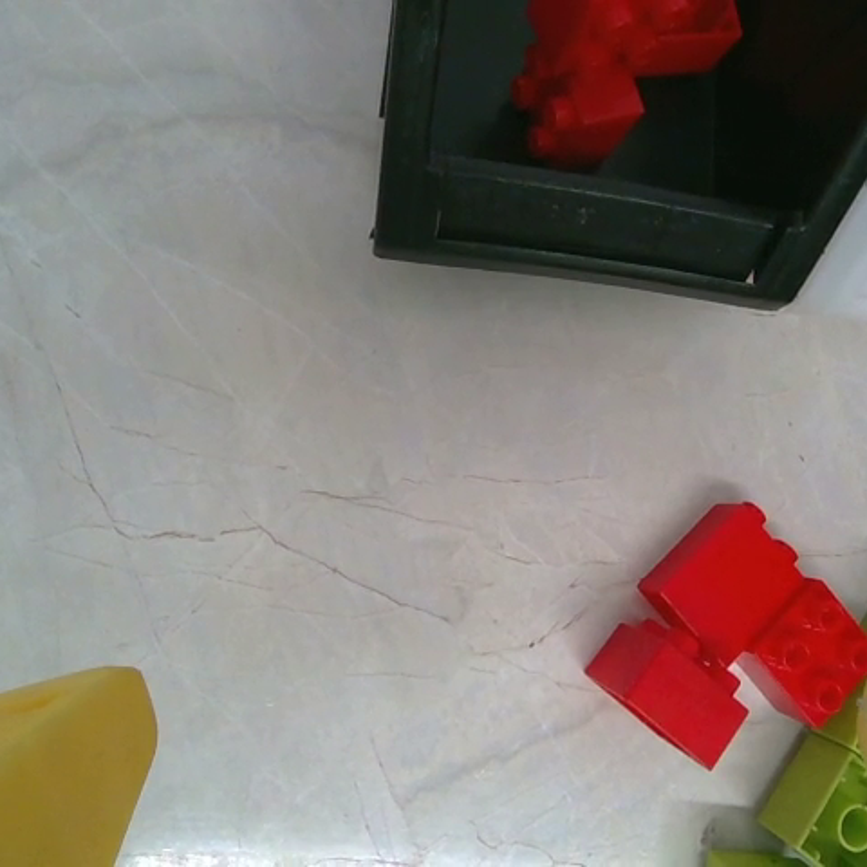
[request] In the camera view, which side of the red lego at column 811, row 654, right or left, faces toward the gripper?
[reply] left
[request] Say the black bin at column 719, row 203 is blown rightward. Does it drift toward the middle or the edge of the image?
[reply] the edge
